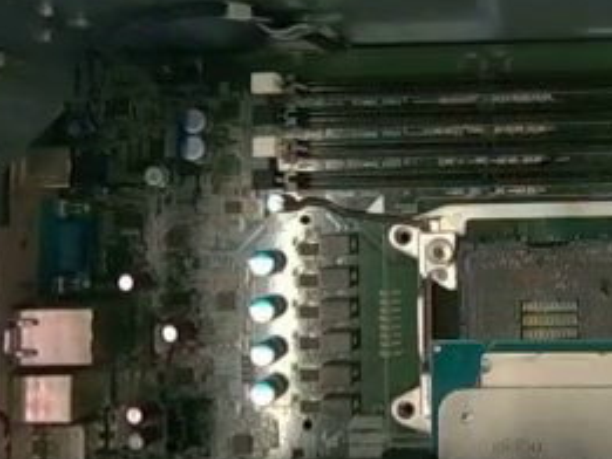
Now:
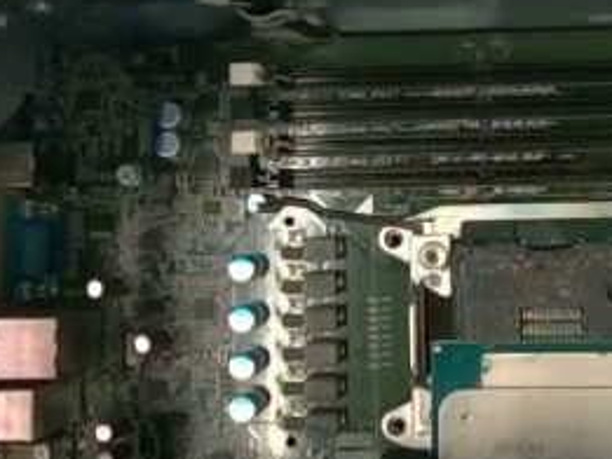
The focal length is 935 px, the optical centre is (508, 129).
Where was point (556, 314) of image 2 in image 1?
[554, 307]
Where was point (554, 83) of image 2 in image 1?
[552, 91]
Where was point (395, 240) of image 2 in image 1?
[404, 237]
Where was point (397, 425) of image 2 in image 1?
[406, 409]
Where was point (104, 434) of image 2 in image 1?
[134, 417]
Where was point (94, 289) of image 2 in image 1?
[125, 282]
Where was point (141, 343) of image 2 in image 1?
[169, 332]
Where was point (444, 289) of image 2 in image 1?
[450, 282]
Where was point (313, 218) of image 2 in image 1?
[327, 217]
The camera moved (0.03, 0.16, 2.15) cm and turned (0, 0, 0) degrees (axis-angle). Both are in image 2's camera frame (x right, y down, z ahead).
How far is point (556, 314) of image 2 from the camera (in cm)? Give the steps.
Match in image 1: (554, 307)
Lens distortion: small
Corrected for the turn = (554, 307) rotated by (0, 0, 0) degrees = (554, 307)
Disparity in y = 307 - 314 = -7 px, too small to triangulate
Depth by eye ≈ 27.8 cm
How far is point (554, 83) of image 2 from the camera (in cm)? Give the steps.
Match in image 1: (552, 91)
Lens distortion: small
Corrected for the turn = (552, 91) rotated by (0, 0, 0) degrees = (552, 91)
Disparity in y = 91 - 83 = 8 px, too small to triangulate
Depth by eye ≈ 28.4 cm
